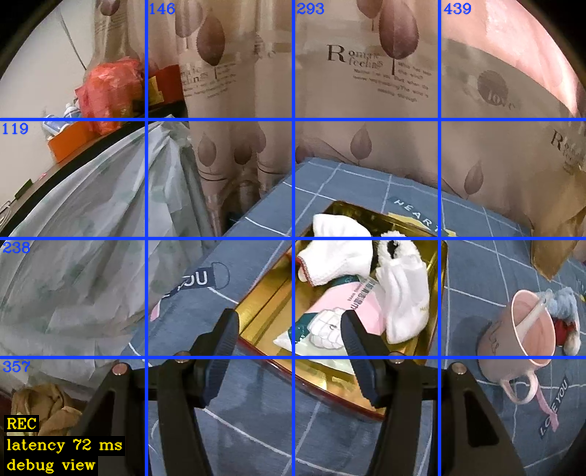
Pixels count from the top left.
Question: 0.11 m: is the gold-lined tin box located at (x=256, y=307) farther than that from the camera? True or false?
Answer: true

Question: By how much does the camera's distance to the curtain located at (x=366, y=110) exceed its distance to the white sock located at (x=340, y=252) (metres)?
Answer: approximately 0.150 m

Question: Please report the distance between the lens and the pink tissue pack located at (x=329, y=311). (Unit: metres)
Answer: approximately 0.210 m

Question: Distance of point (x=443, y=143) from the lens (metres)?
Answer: approximately 0.352 m

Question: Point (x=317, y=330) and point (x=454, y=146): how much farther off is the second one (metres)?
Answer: approximately 0.146 m

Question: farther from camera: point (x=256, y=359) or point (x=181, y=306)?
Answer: point (x=181, y=306)

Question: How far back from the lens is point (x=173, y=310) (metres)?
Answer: approximately 0.243 m

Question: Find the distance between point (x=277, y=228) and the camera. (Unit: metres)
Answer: approximately 0.340 m

